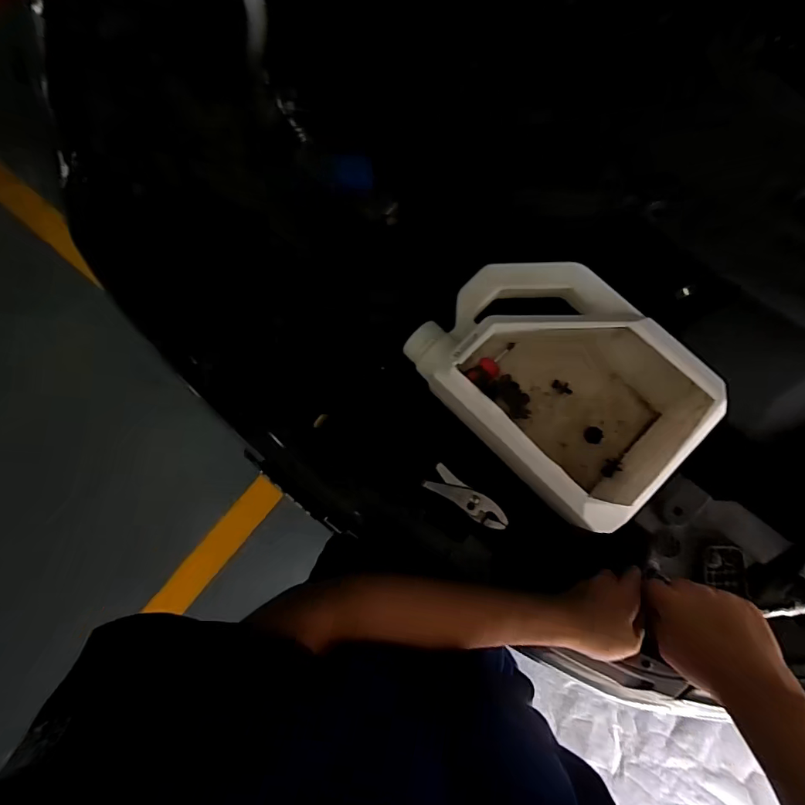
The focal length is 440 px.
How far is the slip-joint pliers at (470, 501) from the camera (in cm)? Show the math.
Edge pixels: (435, 470), (508, 523)
Real size parallel to the image plane ≈ 10.7 cm
Size in pixels = sqrt((508 - 435)^2 + (523 - 470)^2) = 90 px
Distance from the camera = focal length * real size / size in pixels = 440 * 10.7 / 90 = 52.3 cm
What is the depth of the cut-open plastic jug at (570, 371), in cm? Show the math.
Edge pixels: (466, 282), (672, 475)
Real size parallel to the image plane ≈ 30.9 cm
Size in pixels = sqrt((672 - 466)^2 + (475 - 282)^2) = 282 px
Distance from the camera = focal length * real size / size in pixels = 440 * 30.9 / 282 = 48.2 cm
